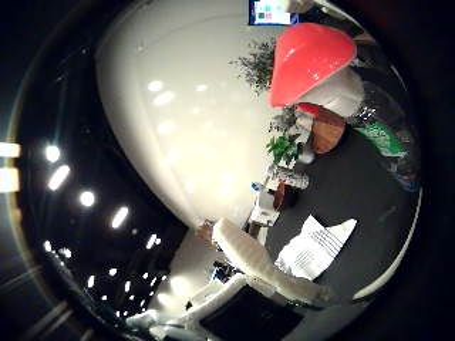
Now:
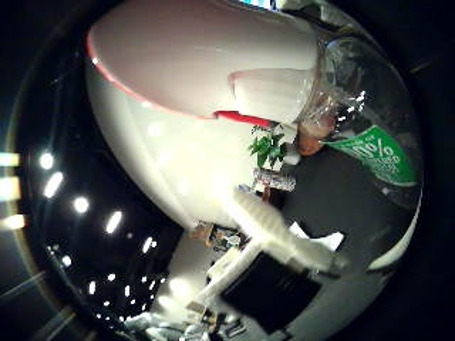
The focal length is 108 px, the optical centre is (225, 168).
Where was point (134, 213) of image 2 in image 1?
[140, 211]
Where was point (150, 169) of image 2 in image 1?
[159, 167]
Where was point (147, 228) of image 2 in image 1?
[152, 225]
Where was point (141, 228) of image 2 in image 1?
[146, 225]
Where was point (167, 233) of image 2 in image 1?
[171, 231]
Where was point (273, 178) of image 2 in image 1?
[289, 175]
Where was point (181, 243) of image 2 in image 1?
[185, 242]
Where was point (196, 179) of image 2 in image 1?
[207, 178]
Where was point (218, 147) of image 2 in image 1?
[232, 146]
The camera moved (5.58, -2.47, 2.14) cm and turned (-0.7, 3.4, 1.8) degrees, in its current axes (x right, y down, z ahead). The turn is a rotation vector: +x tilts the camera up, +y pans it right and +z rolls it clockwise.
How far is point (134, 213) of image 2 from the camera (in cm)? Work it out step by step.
In image 1: (140, 211)
Lens distortion: too large to triangulate
Depth by eye ~ 290.2 cm
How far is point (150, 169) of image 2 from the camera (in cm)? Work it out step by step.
In image 1: (159, 167)
Lens distortion: too large to triangulate
Depth by eye ~ 194.7 cm
